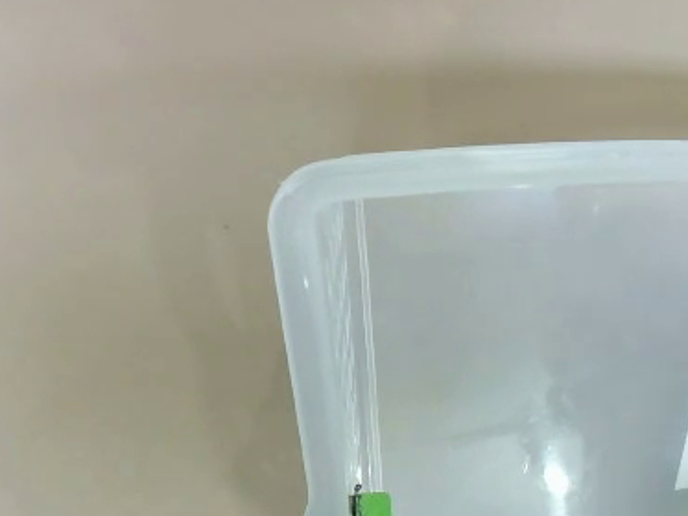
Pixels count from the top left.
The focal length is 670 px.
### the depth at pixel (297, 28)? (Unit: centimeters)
18.0 centimeters

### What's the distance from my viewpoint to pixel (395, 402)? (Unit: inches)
8.1 inches

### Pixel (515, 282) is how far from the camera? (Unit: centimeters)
19.6 centimeters

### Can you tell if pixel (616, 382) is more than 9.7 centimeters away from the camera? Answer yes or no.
yes

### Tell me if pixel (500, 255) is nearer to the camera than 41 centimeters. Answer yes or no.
yes

